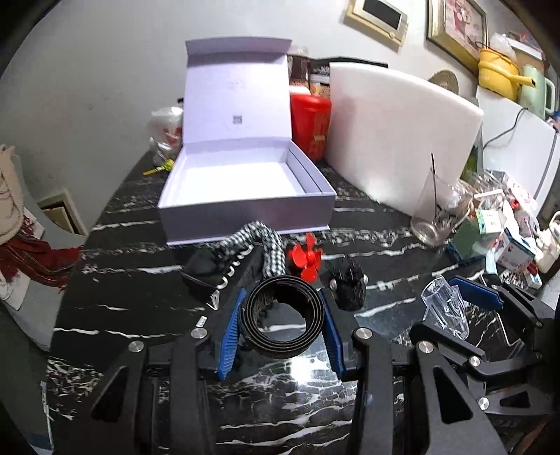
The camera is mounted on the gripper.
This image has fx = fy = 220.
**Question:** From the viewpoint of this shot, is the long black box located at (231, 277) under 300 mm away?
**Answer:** yes

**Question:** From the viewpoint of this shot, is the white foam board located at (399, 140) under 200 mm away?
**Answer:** no

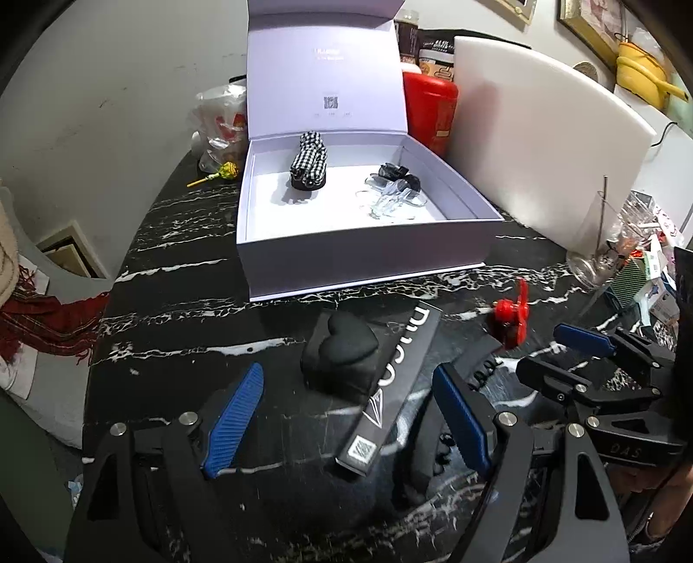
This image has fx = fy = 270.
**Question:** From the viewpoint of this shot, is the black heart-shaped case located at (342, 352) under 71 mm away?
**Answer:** no

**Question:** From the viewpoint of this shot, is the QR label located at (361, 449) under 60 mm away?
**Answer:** no

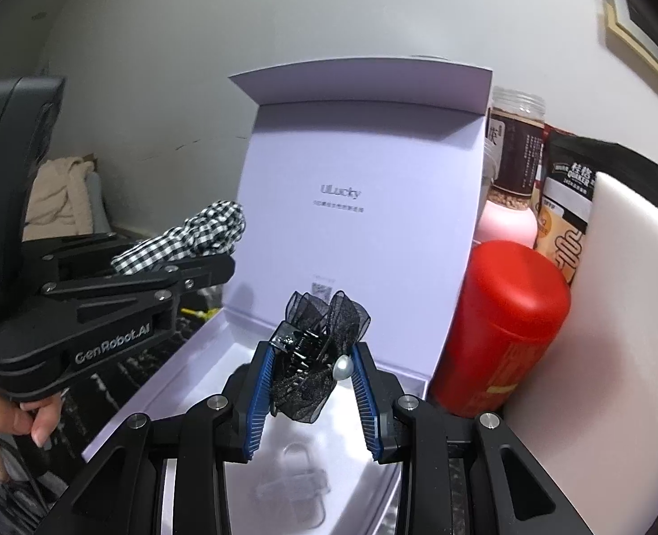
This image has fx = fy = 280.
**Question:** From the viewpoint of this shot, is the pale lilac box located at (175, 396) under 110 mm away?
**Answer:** no

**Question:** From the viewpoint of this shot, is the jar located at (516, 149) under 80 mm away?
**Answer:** no

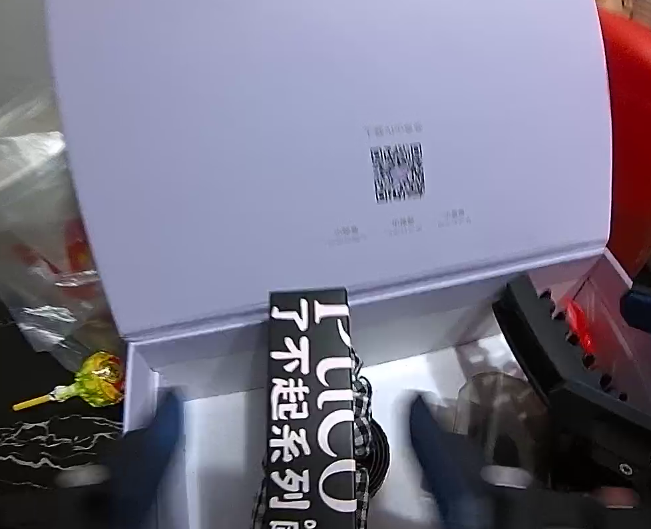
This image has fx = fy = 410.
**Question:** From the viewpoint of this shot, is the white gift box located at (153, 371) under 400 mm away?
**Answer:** yes

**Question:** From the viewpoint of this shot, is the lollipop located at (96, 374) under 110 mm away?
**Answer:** no

